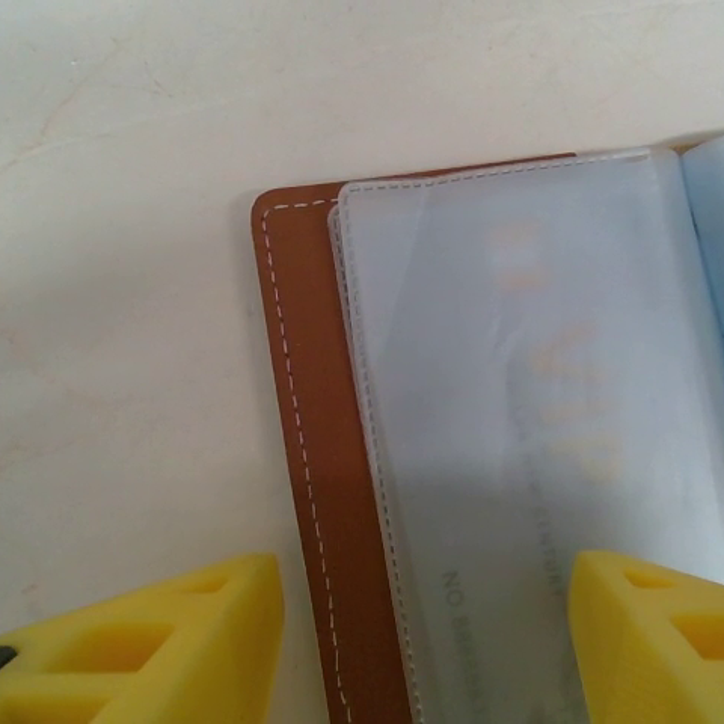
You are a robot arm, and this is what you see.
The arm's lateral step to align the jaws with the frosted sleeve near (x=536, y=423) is 0.02m to the right.
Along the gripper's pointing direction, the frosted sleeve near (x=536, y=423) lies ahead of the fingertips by 0.02m.
